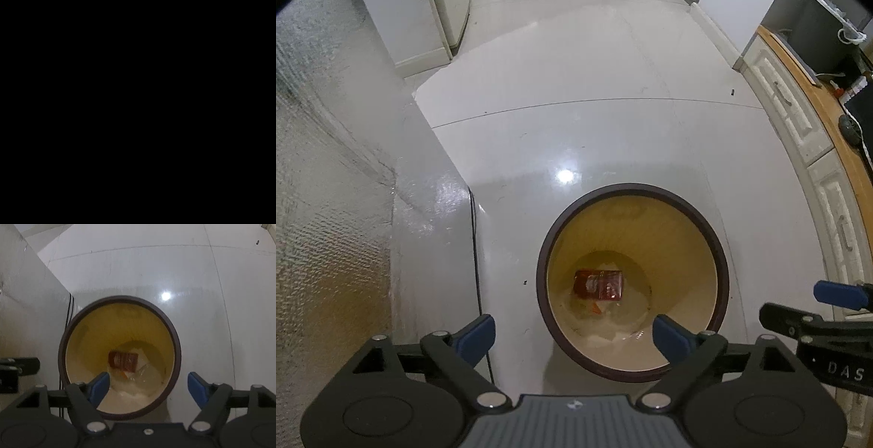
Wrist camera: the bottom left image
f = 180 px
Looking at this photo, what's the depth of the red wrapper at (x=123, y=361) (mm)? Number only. 562
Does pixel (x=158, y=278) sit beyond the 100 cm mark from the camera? No.
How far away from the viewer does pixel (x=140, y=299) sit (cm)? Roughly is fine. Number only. 36
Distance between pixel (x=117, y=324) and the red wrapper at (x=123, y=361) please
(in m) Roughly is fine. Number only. 0.14
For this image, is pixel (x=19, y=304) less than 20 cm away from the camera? No.
